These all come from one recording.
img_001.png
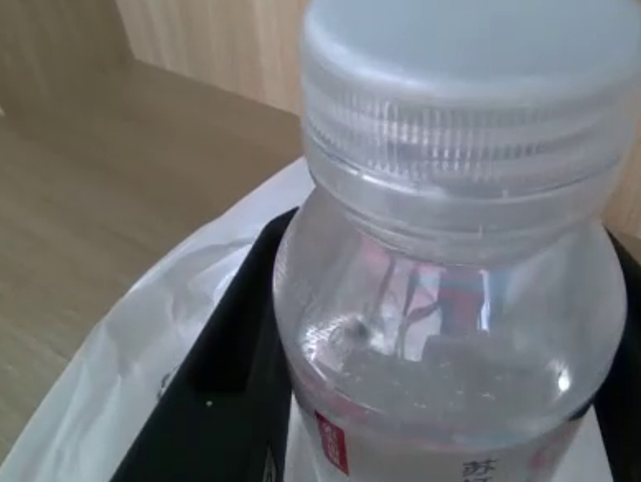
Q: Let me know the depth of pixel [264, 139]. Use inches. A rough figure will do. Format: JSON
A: {"value_in": 19}
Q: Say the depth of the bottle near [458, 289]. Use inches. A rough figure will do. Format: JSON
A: {"value_in": 3}
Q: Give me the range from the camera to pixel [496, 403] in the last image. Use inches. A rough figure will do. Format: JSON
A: {"value_in": 3}
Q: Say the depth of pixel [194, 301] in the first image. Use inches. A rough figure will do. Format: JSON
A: {"value_in": 10}
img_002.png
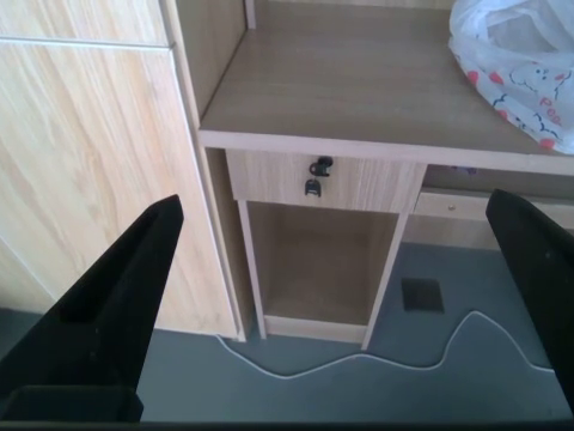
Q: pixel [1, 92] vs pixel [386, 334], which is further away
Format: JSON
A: {"value": "pixel [386, 334]"}
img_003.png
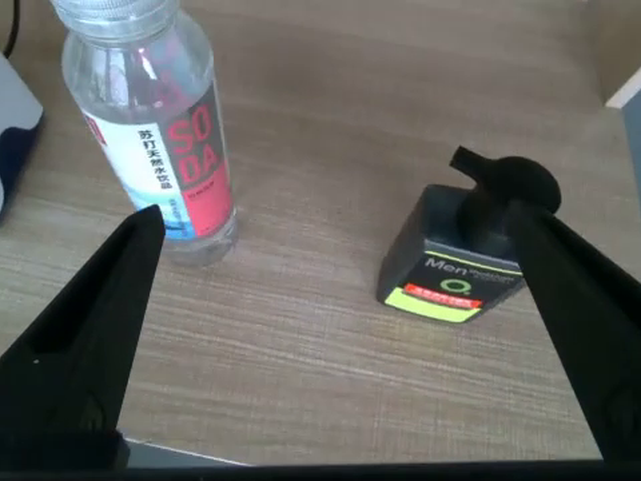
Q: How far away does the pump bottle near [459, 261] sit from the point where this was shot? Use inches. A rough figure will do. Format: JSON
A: {"value_in": 8}
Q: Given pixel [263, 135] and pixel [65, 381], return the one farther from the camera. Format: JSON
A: {"value": "pixel [263, 135]"}
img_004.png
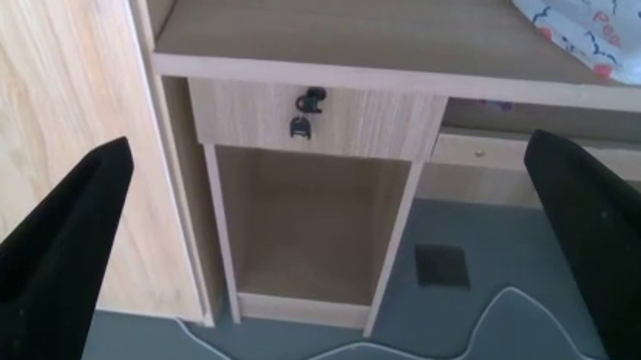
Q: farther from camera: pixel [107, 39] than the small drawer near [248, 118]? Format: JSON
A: {"value": false}
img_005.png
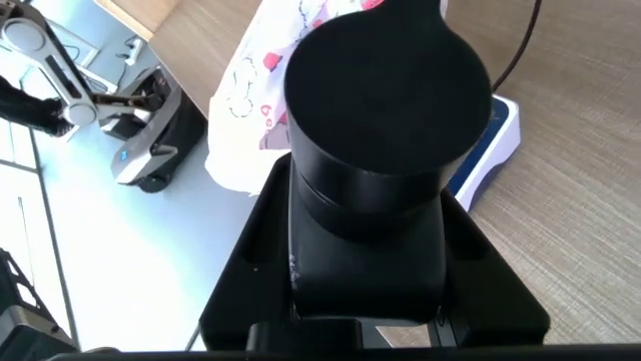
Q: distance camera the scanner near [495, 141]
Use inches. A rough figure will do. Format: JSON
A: {"value_in": 10}
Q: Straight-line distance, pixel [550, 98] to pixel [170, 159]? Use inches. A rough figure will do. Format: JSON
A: {"value_in": 63}
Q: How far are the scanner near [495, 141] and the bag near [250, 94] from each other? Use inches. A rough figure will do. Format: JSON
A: {"value_in": 11}
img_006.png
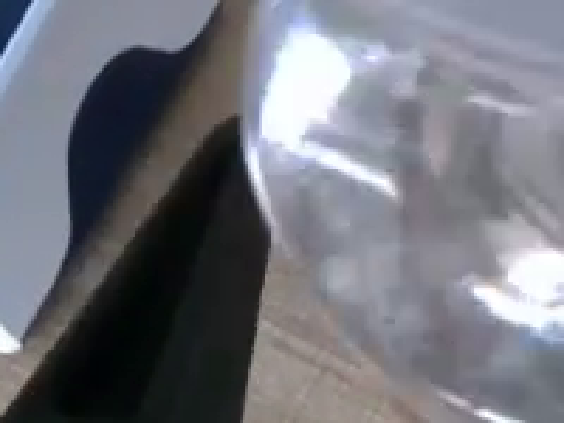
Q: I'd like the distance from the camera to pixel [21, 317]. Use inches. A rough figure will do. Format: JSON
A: {"value_in": 9}
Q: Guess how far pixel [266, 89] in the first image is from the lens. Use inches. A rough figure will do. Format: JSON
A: {"value_in": 20}
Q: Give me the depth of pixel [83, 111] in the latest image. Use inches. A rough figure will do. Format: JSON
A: {"value_in": 9}
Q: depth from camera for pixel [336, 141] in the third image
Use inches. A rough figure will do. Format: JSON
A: {"value_in": 14}
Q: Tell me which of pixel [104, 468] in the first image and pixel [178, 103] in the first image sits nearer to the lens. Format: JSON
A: {"value": "pixel [104, 468] in the first image"}
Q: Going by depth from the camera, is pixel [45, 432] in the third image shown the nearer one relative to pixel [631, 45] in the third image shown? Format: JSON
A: {"value": true}
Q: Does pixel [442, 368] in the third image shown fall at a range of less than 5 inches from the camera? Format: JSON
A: {"value": false}
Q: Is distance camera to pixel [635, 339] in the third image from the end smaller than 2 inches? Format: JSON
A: {"value": false}
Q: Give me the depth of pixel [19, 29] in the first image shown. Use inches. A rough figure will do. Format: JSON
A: {"value_in": 20}
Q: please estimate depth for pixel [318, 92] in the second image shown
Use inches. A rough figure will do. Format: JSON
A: {"value_in": 24}
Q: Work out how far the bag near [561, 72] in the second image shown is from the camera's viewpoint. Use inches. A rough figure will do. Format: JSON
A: {"value_in": 19}
